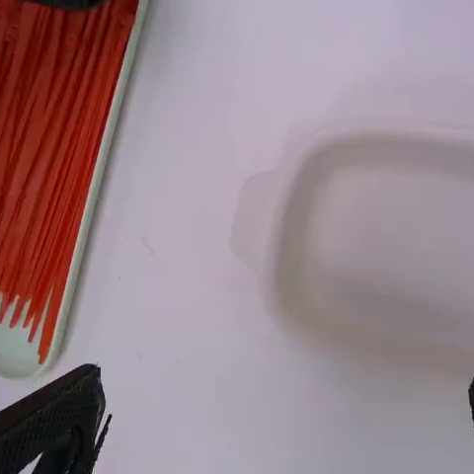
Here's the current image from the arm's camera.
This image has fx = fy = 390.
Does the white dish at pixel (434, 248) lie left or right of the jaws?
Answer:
Looks like right.
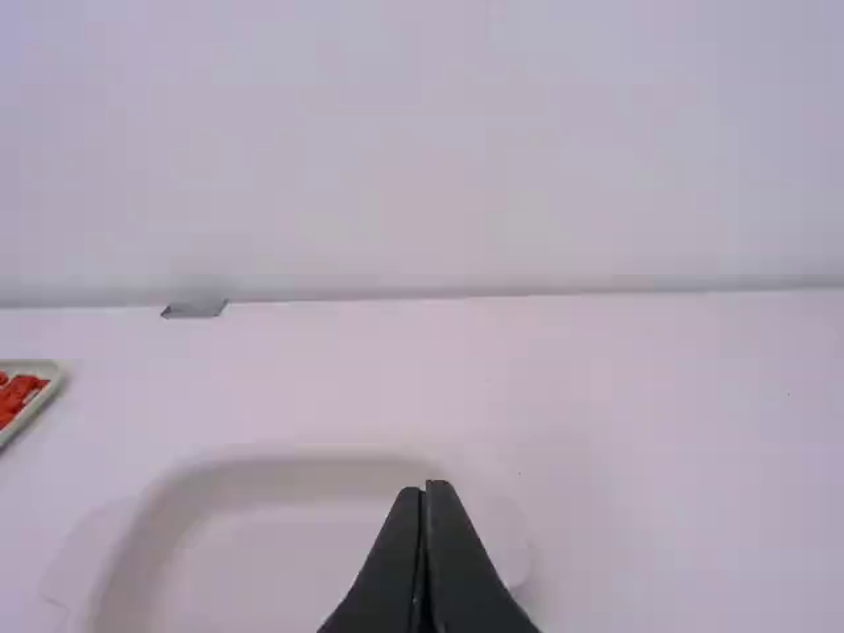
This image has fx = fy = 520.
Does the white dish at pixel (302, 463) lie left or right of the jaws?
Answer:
Looks like left.
